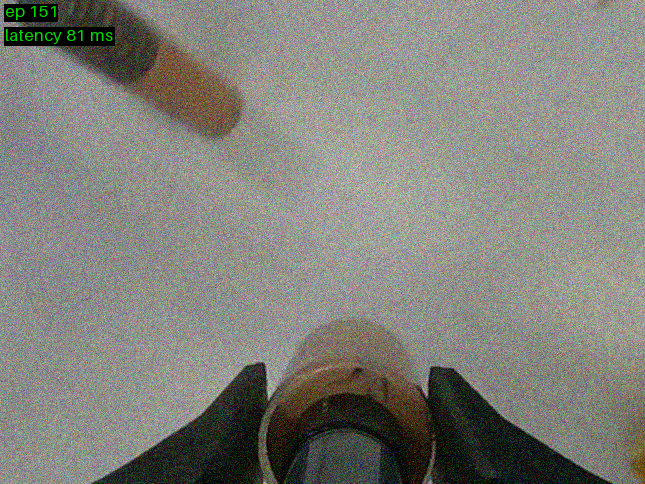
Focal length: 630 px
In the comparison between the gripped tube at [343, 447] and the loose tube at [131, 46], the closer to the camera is the gripped tube.
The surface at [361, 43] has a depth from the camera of 31.9 cm.
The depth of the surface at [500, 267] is 27.5 cm.
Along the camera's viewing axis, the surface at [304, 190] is 31.6 cm out.
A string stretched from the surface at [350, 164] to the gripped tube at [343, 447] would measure 21.6 cm.
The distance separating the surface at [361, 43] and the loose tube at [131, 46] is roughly 11.2 cm.
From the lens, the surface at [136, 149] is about 35.7 cm away.
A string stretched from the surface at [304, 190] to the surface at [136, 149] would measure 10.5 cm.
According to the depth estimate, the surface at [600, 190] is 26.5 cm from the camera.
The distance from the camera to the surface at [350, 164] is 30.9 cm.
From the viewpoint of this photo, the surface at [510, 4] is 29.5 cm away.
